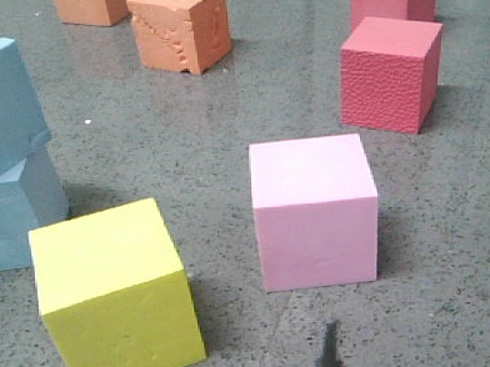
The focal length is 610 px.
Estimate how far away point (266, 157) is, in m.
0.332
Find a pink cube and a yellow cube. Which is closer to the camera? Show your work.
Pink cube: at (313, 189), depth ≈ 30.9 cm
Yellow cube: at (113, 285), depth ≈ 26.2 cm
Comparison: 26.2 < 30.9
Closer: yellow cube
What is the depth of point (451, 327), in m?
0.314
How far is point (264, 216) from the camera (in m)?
0.304
